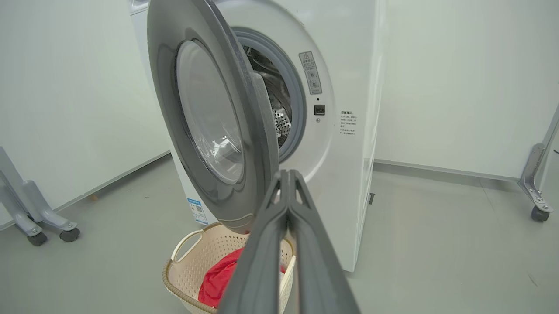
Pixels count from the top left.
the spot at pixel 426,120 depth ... 87.7 centimetres.
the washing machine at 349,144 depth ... 43.6 centimetres.
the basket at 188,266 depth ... 57.8 centimetres.
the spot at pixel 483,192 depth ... 88.2 centimetres.
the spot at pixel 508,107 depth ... 73.5 centimetres.
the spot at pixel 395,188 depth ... 98.0 centimetres.
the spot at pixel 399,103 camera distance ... 89.5 centimetres.
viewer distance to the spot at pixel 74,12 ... 88.5 centimetres.
